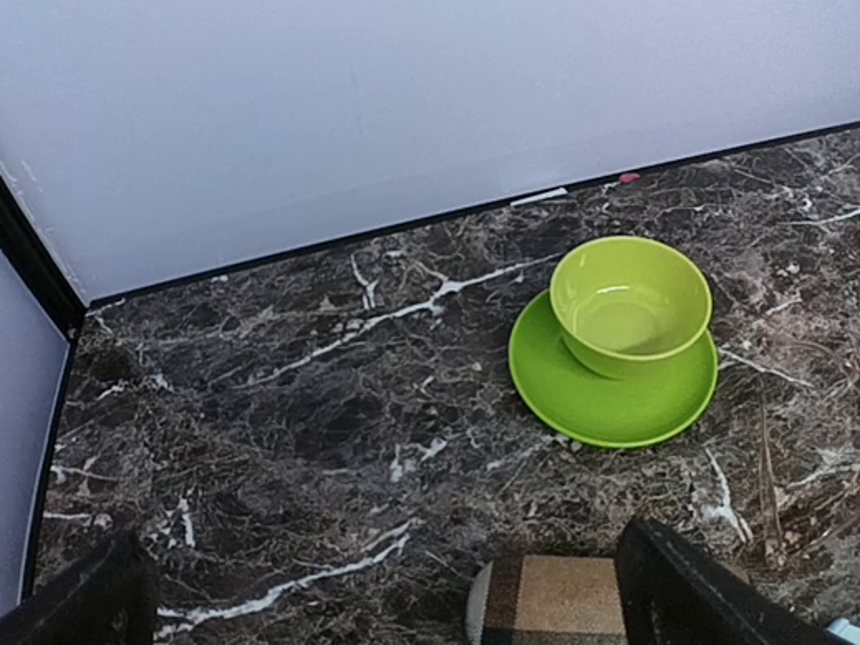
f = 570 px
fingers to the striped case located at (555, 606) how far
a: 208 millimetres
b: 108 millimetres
a
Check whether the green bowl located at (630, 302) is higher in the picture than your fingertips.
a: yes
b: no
a
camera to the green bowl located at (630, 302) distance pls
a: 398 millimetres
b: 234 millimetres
a
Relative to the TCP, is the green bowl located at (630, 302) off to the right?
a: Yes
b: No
a
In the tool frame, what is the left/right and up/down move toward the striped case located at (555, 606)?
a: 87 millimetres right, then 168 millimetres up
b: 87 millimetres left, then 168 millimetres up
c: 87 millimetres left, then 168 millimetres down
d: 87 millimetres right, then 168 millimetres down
d
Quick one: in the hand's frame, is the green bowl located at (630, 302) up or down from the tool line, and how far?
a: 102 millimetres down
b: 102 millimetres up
a
